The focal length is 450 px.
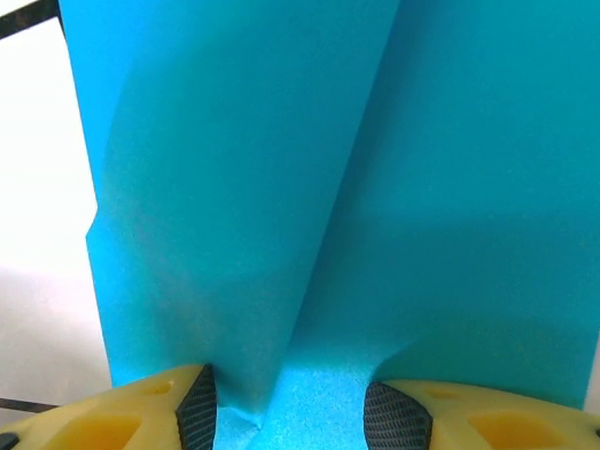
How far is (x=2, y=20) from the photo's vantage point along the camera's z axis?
0.272ft

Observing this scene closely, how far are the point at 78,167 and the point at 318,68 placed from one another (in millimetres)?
54

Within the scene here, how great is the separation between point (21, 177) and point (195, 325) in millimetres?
50

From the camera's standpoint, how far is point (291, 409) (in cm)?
9.1

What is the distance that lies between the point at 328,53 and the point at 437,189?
0.025 m

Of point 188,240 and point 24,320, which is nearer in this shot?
point 188,240

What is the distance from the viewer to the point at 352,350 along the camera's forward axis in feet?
0.269

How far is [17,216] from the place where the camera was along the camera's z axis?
102 millimetres

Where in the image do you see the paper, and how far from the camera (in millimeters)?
[273,168], 73 millimeters

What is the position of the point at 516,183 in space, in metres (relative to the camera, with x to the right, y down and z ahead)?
(0.030, -0.006, 0.063)

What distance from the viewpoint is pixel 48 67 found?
0.083 m

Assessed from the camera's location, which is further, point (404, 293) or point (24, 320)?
point (24, 320)

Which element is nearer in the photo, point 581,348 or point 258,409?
point 581,348

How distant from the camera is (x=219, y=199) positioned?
77mm

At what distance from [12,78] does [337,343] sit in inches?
3.20

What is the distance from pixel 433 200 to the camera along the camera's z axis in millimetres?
68

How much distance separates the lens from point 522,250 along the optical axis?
0.065m

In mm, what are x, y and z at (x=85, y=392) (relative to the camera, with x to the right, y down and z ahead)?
(-56, 43, 117)
